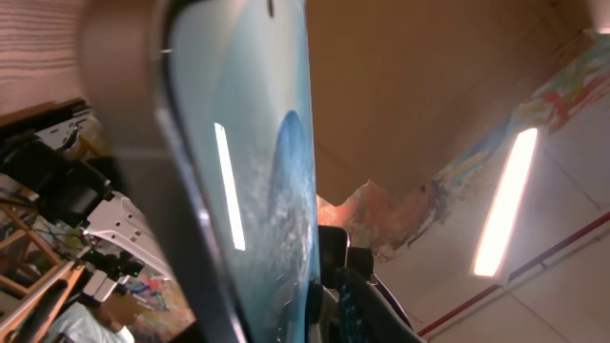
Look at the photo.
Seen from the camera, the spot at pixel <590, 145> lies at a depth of 7 ft.
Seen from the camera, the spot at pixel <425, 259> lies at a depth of 9 ft.
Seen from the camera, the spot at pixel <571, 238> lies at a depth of 7 ft.
